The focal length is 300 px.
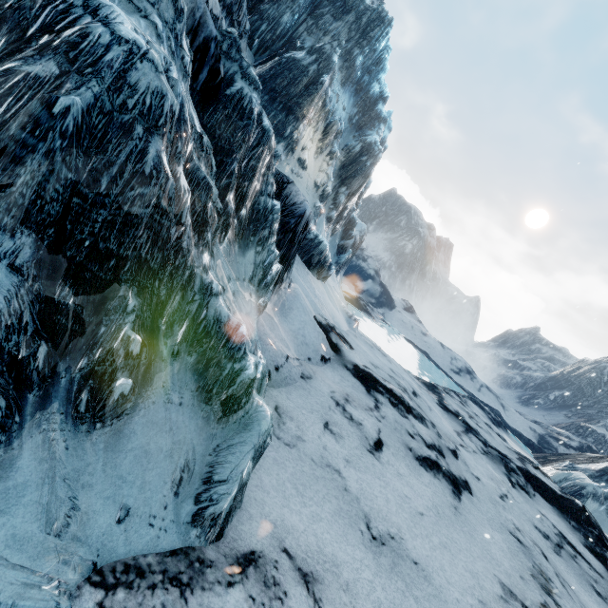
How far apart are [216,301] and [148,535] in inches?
85.3

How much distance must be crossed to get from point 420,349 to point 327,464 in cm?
3845

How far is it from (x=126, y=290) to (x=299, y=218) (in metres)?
5.44

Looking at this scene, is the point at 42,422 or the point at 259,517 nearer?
the point at 42,422

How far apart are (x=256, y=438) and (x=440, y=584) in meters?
4.00

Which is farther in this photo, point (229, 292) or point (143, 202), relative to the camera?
point (229, 292)

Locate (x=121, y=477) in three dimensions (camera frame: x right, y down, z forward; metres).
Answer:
(-1.47, 1.40, 2.45)

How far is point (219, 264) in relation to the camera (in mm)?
4562

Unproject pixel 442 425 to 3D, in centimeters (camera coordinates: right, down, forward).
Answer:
(583, 511, 1282)

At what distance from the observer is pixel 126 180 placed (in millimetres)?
2119

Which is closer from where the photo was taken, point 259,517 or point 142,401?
point 142,401

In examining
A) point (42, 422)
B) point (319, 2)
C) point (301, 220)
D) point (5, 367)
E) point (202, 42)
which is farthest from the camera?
point (319, 2)

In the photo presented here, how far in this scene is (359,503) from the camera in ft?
16.2

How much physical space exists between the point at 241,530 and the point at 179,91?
424cm

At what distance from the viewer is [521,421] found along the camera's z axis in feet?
136

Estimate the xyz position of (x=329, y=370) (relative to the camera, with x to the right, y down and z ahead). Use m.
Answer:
(0.73, 1.95, 8.86)

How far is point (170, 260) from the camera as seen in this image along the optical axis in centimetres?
283

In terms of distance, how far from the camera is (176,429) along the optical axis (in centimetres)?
295

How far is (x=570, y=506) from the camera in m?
12.9

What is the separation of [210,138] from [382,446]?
7.03 metres

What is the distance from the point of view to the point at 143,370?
2727 mm

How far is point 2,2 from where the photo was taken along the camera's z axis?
186 cm

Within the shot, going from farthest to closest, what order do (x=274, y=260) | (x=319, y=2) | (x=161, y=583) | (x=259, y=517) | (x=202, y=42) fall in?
(x=319, y=2) > (x=274, y=260) > (x=202, y=42) > (x=259, y=517) > (x=161, y=583)
